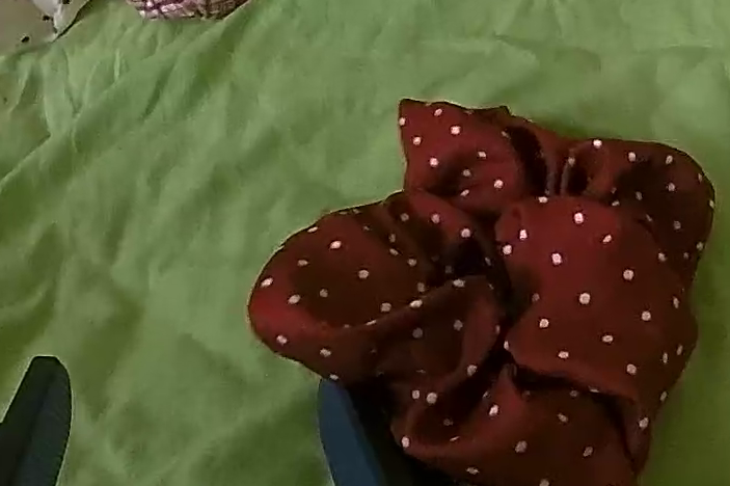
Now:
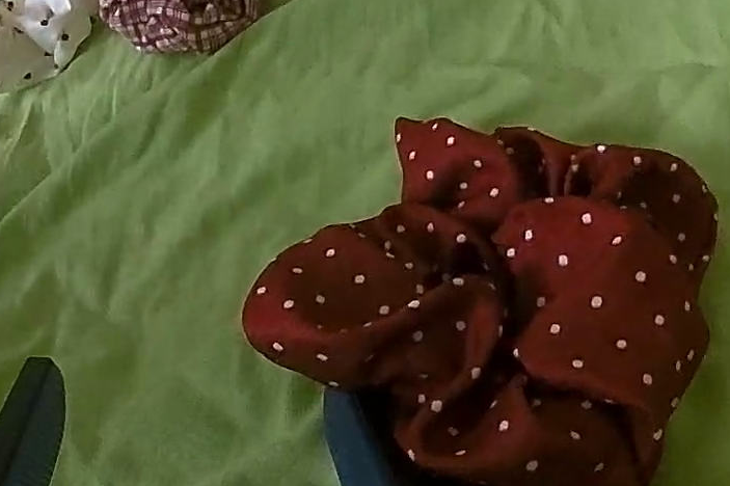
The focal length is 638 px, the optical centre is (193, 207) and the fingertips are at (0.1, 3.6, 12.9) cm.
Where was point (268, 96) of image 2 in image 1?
[277, 60]
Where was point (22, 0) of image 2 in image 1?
out of view
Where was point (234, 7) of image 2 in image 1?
out of view
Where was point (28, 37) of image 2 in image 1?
[29, 1]
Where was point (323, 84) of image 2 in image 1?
[332, 51]
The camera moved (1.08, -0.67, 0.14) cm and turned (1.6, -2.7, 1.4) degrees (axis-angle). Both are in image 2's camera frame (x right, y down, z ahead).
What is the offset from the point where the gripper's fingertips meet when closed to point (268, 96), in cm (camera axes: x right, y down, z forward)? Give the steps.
In image 1: (277, 60)
Lens distortion: small
Without the rotation = (277, 60) rotated by (-1.6, 2.7, -1.4) degrees = (304, 75)
Shift in x = 304 - 268 = 36 px
Pixels from centre = 304 - 193 = 111 px
Depth = (focal length * move right - pixels from centre * move ahead) / shift = (638 * 1.08 - 111 * 0.14) / 36 = (689.04 - 15.54) / 36 = 673.5 / 36 = 18.7 cm
Right of the camera = (x - centre x) * depth / focal length = (268 - 193) * 18.7 / 638 = 2.2 cm
Down from the camera = (y - centre y) * depth / focal length = (96 - 207) * 18.7 / 638 = -3.3 cm
From the fingertips = (right, down, depth) - fingertips = (2.2, -3.3, 18.7) - (0.1, 3.6, 12.9) = (2.1, -6.9, 5.8) cm
Would closing now pinch that exact spot? no
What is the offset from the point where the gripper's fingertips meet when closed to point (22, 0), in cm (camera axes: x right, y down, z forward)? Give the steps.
In image 1: out of view, so can't triangulate
Depth by eye ~ 27.5 cm
Right of the camera ~ -7.9 cm
Down from the camera ~ -9.5 cm
From the fingertips = (right, down, depth) - fingertips = (-7.9, -9.5, 27.5) - (0.1, 3.6, 12.9) = (-8.0, -13.1, 14.6) cm
Would closing now pinch that exact spot? no
